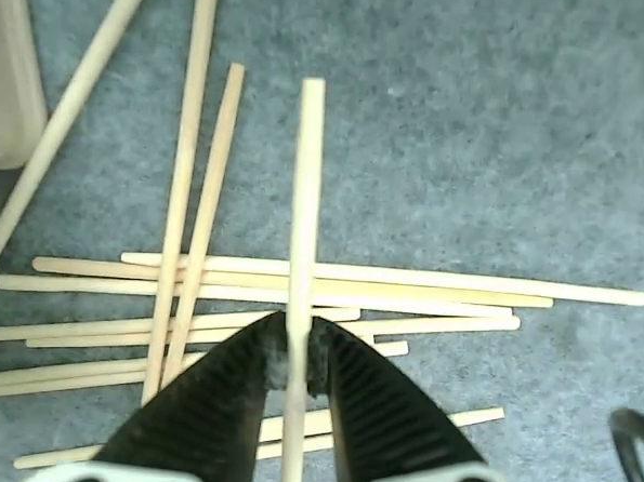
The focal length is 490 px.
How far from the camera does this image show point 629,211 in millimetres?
168

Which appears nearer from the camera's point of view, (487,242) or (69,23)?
(69,23)

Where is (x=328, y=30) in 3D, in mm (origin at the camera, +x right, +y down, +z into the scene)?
(2, -63, 146)

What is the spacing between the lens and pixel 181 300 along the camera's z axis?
0.606 feet

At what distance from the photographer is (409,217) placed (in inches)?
6.76

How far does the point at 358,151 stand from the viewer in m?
0.162

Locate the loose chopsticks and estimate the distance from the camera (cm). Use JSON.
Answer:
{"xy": [327, 284], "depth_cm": 18.1}

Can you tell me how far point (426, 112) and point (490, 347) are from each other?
0.323 ft

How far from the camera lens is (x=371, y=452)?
8.4cm

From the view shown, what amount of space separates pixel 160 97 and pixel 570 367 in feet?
0.609

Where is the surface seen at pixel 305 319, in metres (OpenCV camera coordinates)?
(-0.004, 0.019, 0.118)

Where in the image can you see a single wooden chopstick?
(307, 192)

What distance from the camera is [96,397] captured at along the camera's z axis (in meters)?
0.215

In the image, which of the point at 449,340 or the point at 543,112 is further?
the point at 449,340

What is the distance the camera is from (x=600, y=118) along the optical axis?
0.154 m

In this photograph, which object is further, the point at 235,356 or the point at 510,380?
the point at 510,380

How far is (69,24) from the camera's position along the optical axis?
0.149 metres

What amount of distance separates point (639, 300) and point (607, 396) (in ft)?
0.155

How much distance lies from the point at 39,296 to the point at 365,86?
148mm
